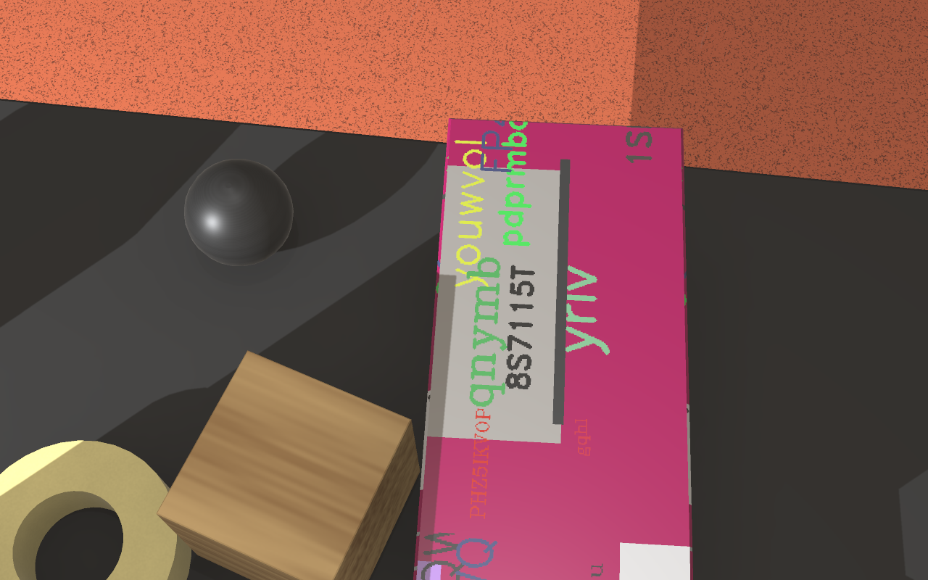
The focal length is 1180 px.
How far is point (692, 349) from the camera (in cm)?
38.5
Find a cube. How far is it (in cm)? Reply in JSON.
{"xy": [293, 478], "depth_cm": 31.6}
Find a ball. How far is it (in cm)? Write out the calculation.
Position in the image: (238, 212)
Opposite edges: (184, 212), (293, 212)
Size in pixels = 293 - 184 = 109 px
Actual size: about 3.5 cm
Depth = focal length * actual size / size in pixels = 1180 * 3.5 / 109 = 37.9 cm
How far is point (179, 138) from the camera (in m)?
0.422
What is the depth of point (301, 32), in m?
1.446
